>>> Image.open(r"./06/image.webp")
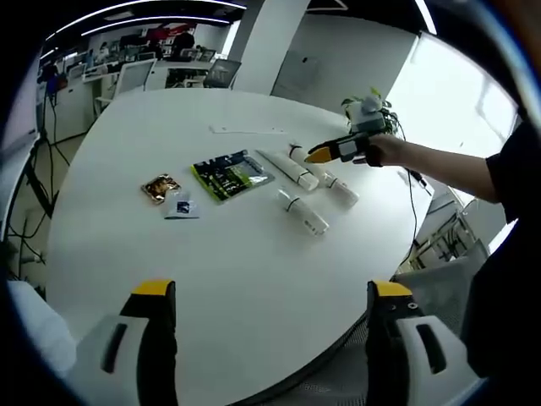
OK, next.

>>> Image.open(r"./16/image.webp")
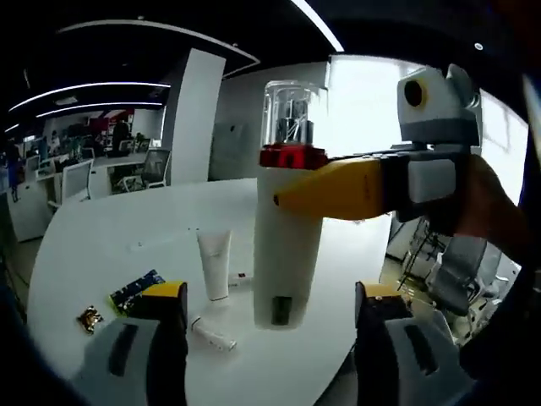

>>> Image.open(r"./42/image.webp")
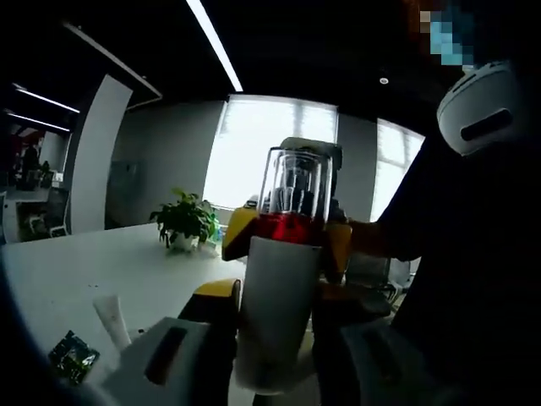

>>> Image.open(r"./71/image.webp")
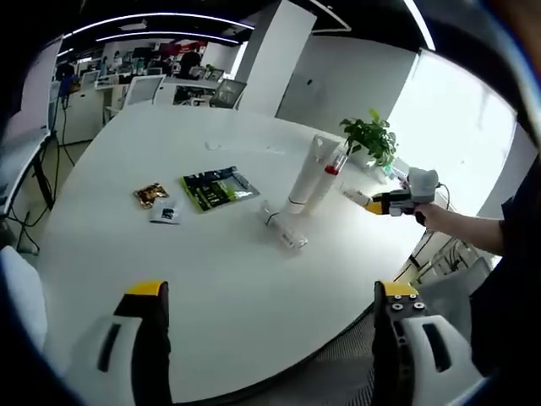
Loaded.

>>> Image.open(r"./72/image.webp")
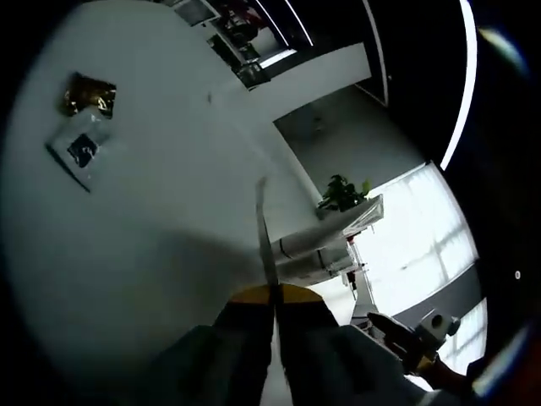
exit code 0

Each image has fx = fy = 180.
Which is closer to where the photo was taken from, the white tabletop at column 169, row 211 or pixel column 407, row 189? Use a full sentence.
Between the white tabletop at column 169, row 211 and pixel column 407, row 189, the one more in the foreground is the white tabletop at column 169, row 211.
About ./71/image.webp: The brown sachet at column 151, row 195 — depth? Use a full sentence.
By my estimate, the brown sachet at column 151, row 195 is 299 millimetres from the camera.
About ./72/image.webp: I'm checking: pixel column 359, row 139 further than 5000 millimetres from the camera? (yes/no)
no
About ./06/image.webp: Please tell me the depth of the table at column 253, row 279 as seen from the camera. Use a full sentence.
The distance from the camera to the table at column 253, row 279 comes out to 235 millimetres.
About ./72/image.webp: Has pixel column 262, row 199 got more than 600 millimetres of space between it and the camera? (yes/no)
no
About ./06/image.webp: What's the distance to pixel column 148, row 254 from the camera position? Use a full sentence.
Relative to the camera, pixel column 148, row 254 sits at a depth of 200 millimetres.
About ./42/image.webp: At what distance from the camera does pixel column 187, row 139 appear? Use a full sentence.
Along the camera's viewing axis, pixel column 187, row 139 is 2496 millimetres out.
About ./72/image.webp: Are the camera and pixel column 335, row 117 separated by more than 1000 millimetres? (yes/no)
yes
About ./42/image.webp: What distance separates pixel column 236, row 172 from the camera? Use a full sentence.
Pixel column 236, row 172 lies at roughly 2502 millimetres from the camera.
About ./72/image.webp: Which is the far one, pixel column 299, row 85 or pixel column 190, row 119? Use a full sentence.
Ranking pixel column 299, row 85 and pixel column 190, row 119 by depth, the farther comes out as pixel column 299, row 85.
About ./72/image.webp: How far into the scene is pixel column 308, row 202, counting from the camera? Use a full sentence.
The estimated depth of pixel column 308, row 202 from the camera is 857 millimetres.
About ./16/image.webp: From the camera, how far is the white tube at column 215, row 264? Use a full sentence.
Measured from the camera, the white tube at column 215, row 264 is 277 millimetres away.
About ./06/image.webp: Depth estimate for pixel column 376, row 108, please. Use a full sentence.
The estimated depth of pixel column 376, row 108 from the camera is 260 millimetres.
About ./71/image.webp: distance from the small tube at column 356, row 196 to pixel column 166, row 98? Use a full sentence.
The real-world distance between the small tube at column 356, row 196 and pixel column 166, row 98 is approximately 2338 millimetres.
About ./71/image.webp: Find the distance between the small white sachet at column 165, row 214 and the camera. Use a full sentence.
Measured from the camera, the small white sachet at column 165, row 214 is 281 millimetres away.
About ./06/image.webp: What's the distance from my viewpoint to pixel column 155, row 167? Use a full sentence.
By my estimate, pixel column 155, row 167 is 313 millimetres from the camera.
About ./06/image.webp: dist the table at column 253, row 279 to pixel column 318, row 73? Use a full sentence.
The distance separating the table at column 253, row 279 and pixel column 318, row 73 is roughly 3410 millimetres.
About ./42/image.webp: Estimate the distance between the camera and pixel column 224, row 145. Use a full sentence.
The camera depth at pixel column 224, row 145 is 2514 millimetres.
